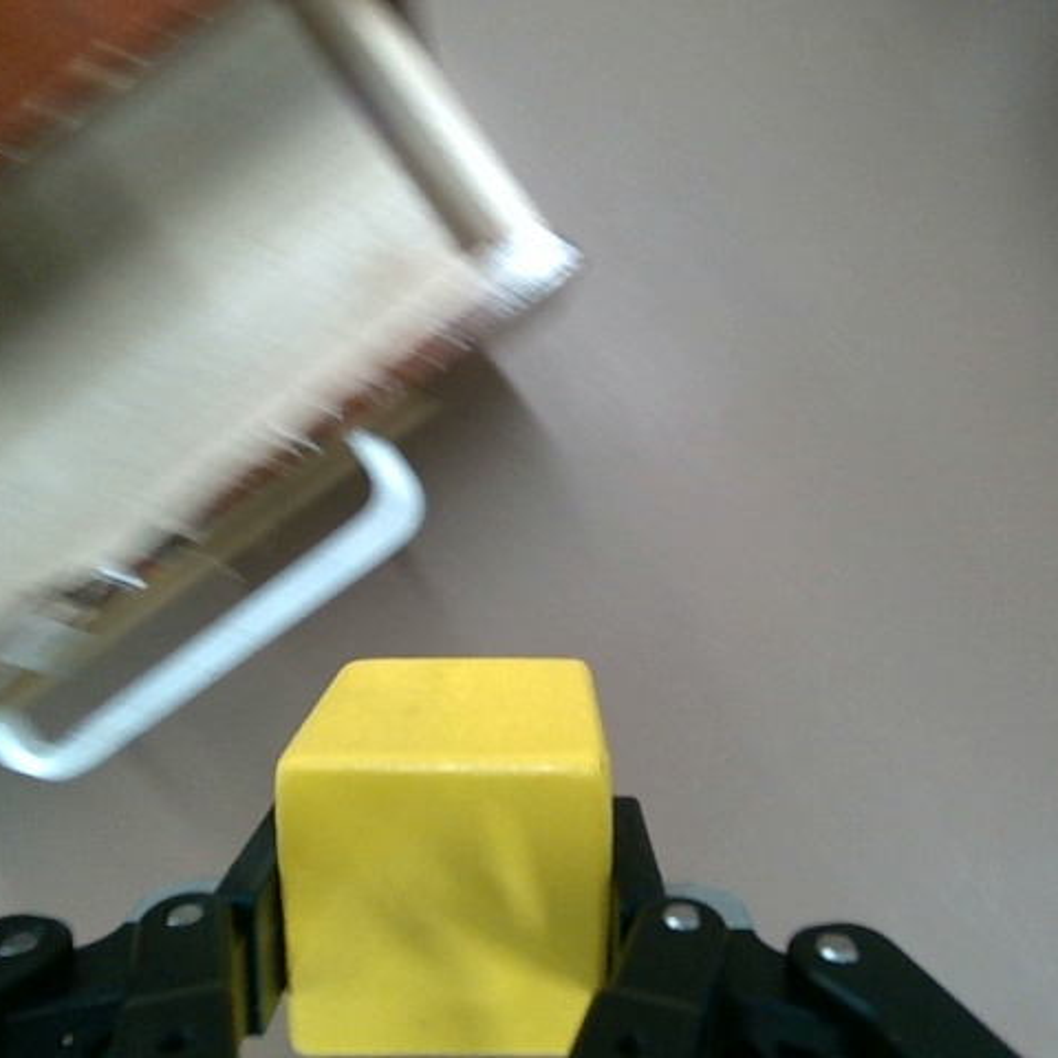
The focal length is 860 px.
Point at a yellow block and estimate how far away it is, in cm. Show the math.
Position in the image: (441, 783)
Edge pixels: (281, 857), (609, 857)
Apparent size = 609 - 281 = 328 px
Physical size ≈ 4.9 cm
Distance from the camera = focal length · physical size / apparent size = 860 · 4.9 / 328 = 12.8 cm
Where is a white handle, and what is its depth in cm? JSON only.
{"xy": [384, 527], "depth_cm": 28.7}
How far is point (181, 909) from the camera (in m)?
0.115
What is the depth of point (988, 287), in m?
0.428
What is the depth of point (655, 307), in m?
0.427
